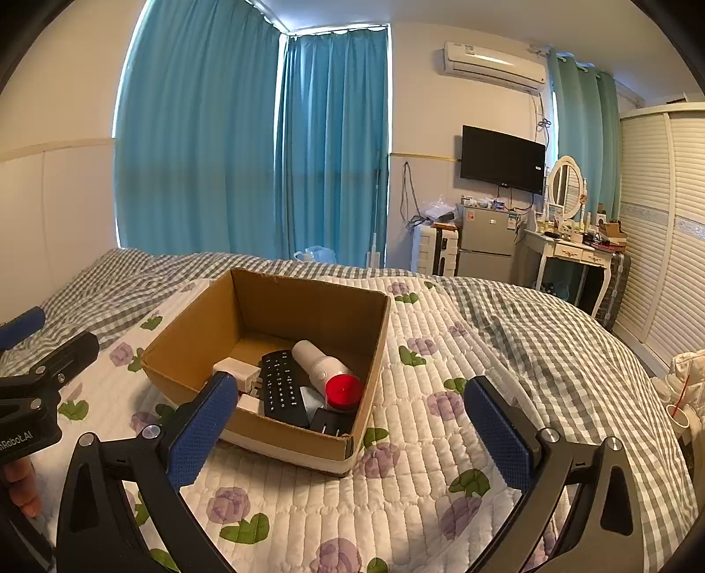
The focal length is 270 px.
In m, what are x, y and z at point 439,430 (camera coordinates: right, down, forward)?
(0.090, 0.140, 0.248)

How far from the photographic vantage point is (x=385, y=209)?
6.932ft

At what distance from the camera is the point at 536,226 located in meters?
1.63

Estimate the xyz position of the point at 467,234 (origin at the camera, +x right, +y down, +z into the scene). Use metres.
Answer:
(0.762, -0.402, 1.650)

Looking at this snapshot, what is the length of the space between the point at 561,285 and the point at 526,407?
7.371 feet

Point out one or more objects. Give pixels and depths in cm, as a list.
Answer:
- dressing table [569, 249]: 142.7 cm

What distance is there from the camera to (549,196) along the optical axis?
1.62 metres

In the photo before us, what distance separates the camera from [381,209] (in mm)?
2137

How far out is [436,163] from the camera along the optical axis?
73.29 inches

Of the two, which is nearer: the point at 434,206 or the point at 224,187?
the point at 224,187

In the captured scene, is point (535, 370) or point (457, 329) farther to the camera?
point (457, 329)

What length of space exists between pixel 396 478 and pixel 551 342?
0.905 ft

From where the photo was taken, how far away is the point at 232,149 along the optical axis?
4.658ft

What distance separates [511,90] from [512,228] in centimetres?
126.8

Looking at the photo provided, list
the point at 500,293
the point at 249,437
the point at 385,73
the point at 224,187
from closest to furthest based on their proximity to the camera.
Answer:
1. the point at 249,437
2. the point at 500,293
3. the point at 224,187
4. the point at 385,73

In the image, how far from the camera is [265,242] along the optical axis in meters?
2.05

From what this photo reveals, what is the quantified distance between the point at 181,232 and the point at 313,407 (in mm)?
1310

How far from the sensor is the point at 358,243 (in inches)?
89.53
